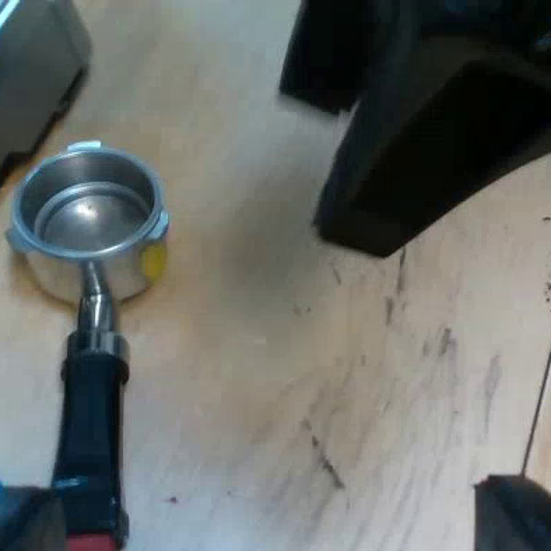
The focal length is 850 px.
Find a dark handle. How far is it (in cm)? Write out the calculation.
Location: (95, 376)
Opposite edges: (59, 442), (121, 442)
Size in the image = 121 - 59 = 62 px
Actual size ≈ 2.2 cm
Depth = focal length * actual size / size in the image = 850 * 2.2 / 62 = 30.2 cm
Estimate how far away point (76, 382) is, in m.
0.317
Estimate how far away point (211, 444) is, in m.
0.332
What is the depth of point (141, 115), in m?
0.410
